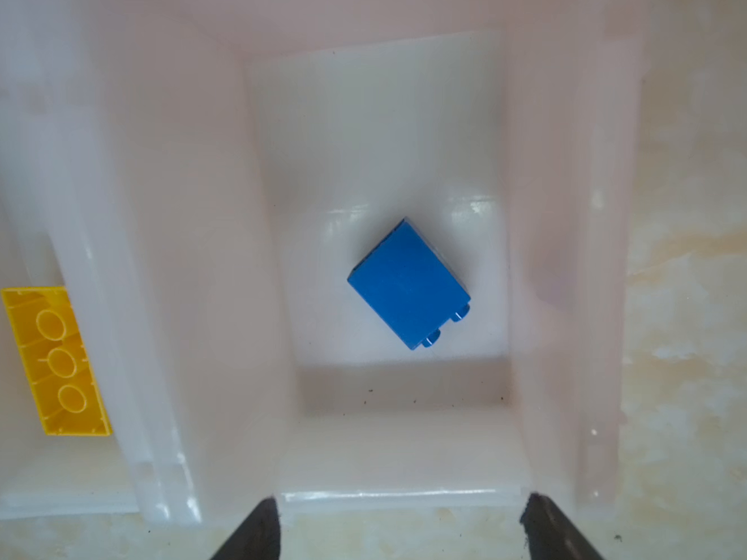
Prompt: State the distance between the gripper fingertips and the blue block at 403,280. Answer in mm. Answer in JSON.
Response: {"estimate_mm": 79}

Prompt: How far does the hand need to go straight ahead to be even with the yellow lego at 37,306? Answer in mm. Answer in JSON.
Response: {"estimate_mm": 80}

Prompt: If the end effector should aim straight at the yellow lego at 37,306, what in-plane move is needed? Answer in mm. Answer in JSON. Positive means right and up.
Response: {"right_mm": -149, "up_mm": 15}

